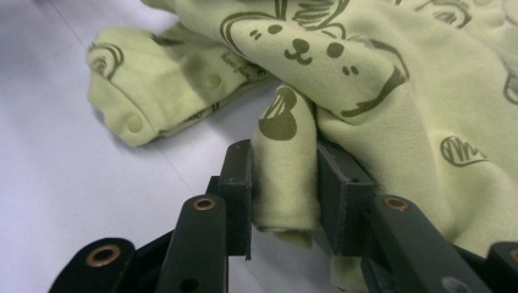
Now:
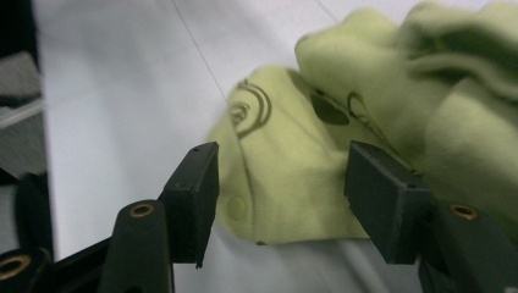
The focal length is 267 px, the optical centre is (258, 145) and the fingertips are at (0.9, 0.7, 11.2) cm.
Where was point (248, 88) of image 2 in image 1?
[97, 47]
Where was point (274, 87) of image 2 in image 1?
[117, 39]
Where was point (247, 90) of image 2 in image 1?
[97, 48]
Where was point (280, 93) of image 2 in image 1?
[124, 40]
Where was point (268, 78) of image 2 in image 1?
[110, 36]
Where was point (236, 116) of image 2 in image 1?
[99, 67]
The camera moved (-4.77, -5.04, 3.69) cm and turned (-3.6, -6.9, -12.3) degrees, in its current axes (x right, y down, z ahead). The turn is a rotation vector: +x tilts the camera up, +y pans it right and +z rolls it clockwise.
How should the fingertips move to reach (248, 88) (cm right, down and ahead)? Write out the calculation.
In image 1: (97, 47)
Lens distortion: small
Corrected for the turn = (97, 47) rotated by (3.6, 6.9, 12.3) degrees = (159, 6)
Disparity in x = 159 − 248 = -89 px
Pixels from centre = 159 − 258 = -99 px
Depth = (focal length × move right − pixels from centre × move ahead) / disparity = (267 × (-4.77) − (-99) × 3.69) / (-89) = (-1273.59 − (-365.31)) / (-89) = -908.28 / (-89) = 10.2 cm
Right of the camera = (x − centre x) × depth / focal length = (248 − 258) × 10.2 / 267 = -0.4 cm
Down from the camera = (y − centre y) × depth / focal length = (88 − 145) × 10.2 / 267 = -2.2 cm
Offset = (right, down, depth) − fingertips = (-0.4, -2.2, 10.2) − (0.9, 0.7, 11.2) = (-1.3, -2.9, -1.0) cm
Between the fingers? no
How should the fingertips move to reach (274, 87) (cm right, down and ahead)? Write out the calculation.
In image 1: (117, 39)
Lens distortion: small
Corrected for the turn = (117, 39) rotated by (3.6, 6.9, 12.3) degrees = (179, 1)
Disparity in x = 179 − 274 = -95 px
Pixels from centre = 179 − 258 = -79 px
Depth = (focal length × move right − pixels from centre × move ahead) / disparity = (267 × (-4.77) − (-79) × 3.69) / (-95) = (-1273.59 − (-291.51)) / (-95) = -982.08 / (-95) = 10.3 cm
Right of the camera = (x − centre x) × depth / focal length = (274 − 258) × 10.3 / 267 = 0.6 cm
Down from the camera = (y − centre y) × depth / focal length = (87 − 145) × 10.3 / 267 = -2.2 cm
Offset = (right, down, depth) − fingertips = (0.6, -2.2, 10.3) − (0.9, 0.7, 11.2) = (-0.3, -2.9, -0.9) cm
Between the fingers? no
